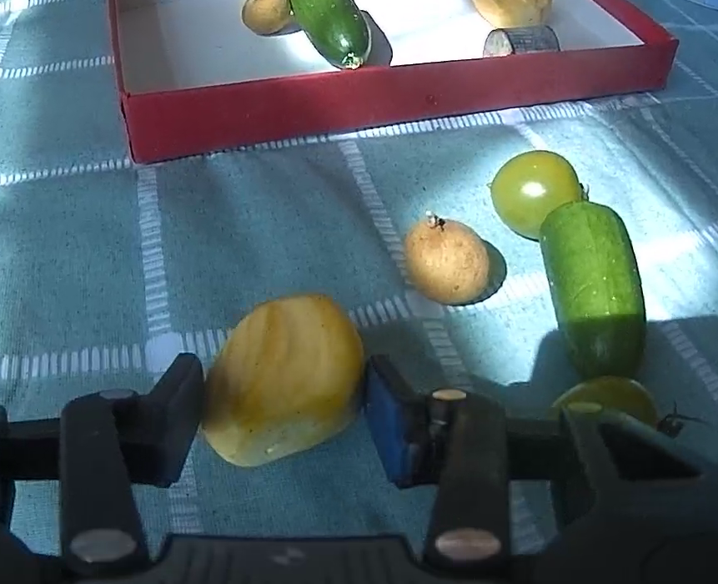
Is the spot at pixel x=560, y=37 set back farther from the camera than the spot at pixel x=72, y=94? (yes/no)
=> Yes
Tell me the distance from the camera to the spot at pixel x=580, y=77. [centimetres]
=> 30 centimetres
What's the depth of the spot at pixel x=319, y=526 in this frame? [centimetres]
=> 16 centimetres
